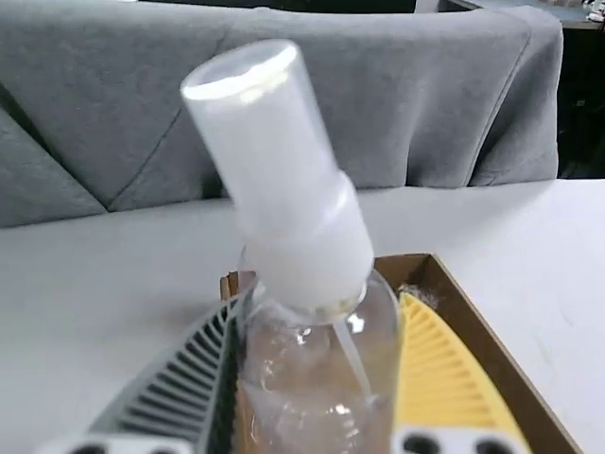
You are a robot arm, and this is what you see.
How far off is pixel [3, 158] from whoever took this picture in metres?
0.346
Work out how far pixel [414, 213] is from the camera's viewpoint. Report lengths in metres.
0.477
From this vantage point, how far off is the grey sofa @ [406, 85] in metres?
0.395
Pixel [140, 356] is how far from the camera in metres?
0.297
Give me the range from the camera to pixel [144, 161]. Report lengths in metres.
0.402
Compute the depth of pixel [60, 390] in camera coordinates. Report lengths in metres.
0.271
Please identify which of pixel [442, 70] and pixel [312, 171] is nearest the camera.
pixel [312, 171]
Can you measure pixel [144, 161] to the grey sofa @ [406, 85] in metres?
0.255
